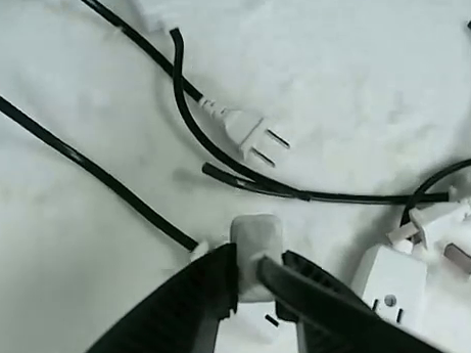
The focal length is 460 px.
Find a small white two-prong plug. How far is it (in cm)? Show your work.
Location: (250, 131)
Opposite edges: (229, 139), (260, 115)
Apparent size = √((260 - 229)² + (139 - 115)²) = 39 px
True size ≈ 2.1 cm
Depth = focal length · true size / apparent size = 460 · 2.1 / 39 = 24.8 cm
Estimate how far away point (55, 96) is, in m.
0.234
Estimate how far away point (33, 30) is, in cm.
24.3
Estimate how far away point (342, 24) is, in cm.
26.8
